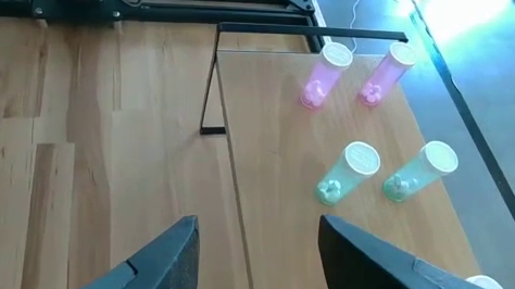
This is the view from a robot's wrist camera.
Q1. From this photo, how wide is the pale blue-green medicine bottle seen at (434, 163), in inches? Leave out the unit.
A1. 1

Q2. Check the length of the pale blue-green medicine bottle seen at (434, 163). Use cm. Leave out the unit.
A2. 6

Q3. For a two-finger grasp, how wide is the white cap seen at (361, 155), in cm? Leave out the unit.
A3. 3

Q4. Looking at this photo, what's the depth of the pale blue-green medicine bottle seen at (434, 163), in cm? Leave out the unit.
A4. 25

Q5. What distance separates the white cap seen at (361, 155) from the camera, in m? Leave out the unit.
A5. 0.25

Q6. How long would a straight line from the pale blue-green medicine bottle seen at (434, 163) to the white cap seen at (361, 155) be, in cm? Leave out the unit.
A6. 6

